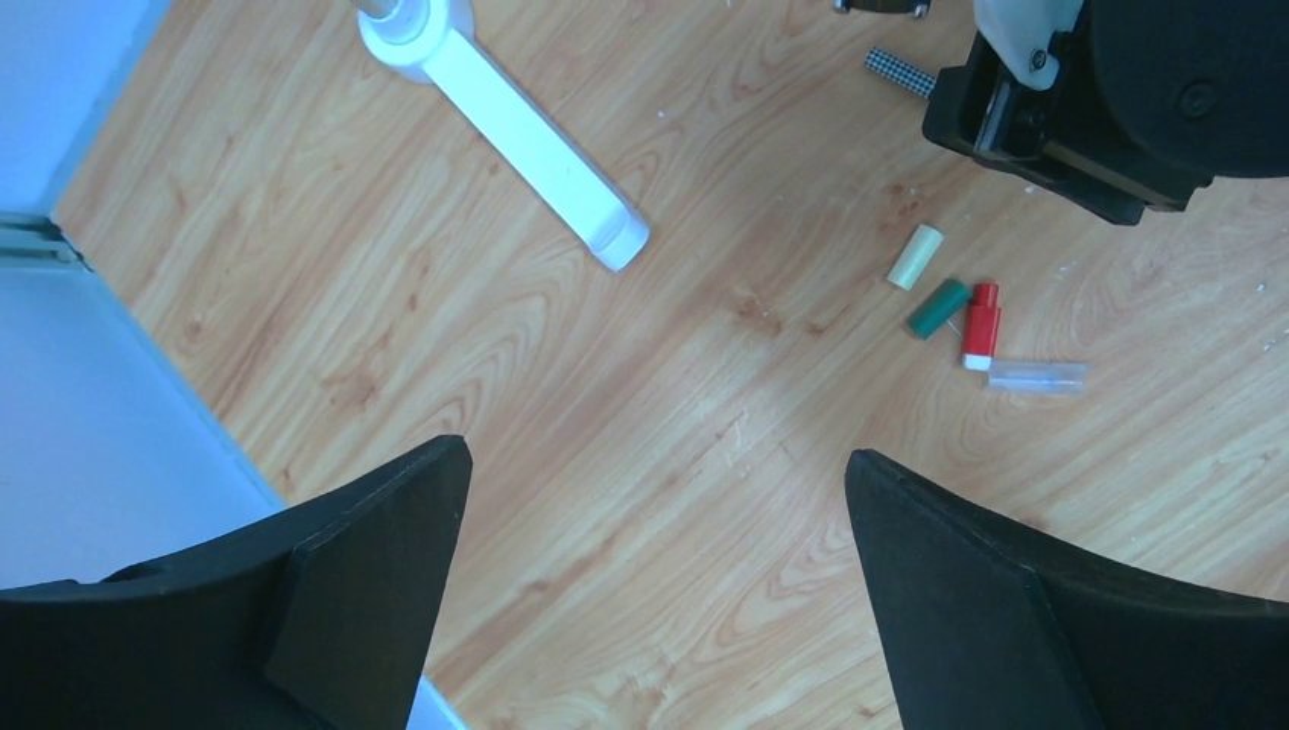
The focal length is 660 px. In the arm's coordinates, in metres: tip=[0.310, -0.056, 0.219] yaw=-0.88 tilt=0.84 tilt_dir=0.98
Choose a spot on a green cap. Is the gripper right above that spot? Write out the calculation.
Green cap: at (950, 297)
Going straight down, the gripper lands at: (777, 378)
Gap right in the image ~ 0.081 m
Gap up in the image ~ 0.043 m
Image right, in the arm's axes = (cos(yaw), sin(yaw)) = (cos(-0.88), sin(-0.88)) = (0.637, -0.771)
Image up, in the arm's axes = (-sin(yaw), cos(yaw)) = (0.771, 0.637)
Move = gap right * image right + gap up * image up = 0.081 * (0.637, -0.771) + 0.043 * (0.771, 0.637) = (0.085, -0.035) m
Goal = tip + move = (0.310, -0.056) + (0.085, -0.035) = (0.395, -0.091) m
Length of the move = sqrt(0.085**2 + (-0.035)**2) = 0.092 m
Lined up (within 0.02 m)? 0.092 >= 0.02, so no
